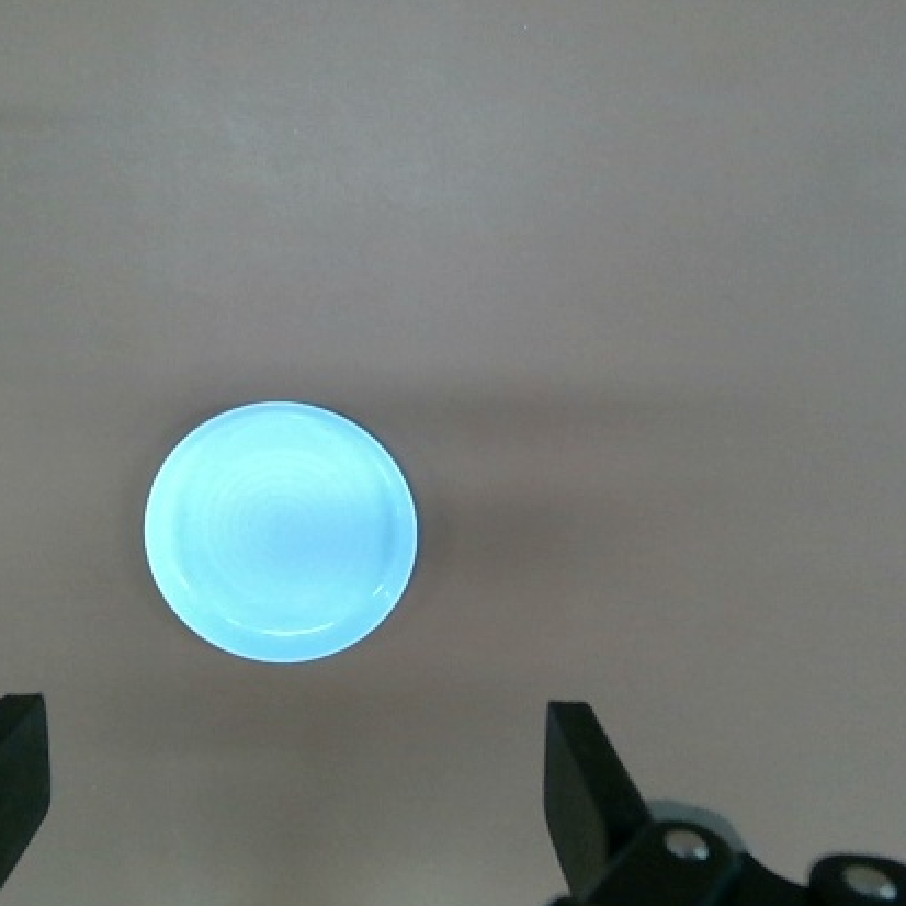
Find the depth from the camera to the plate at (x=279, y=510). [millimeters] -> 590
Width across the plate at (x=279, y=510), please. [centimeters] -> 18.6
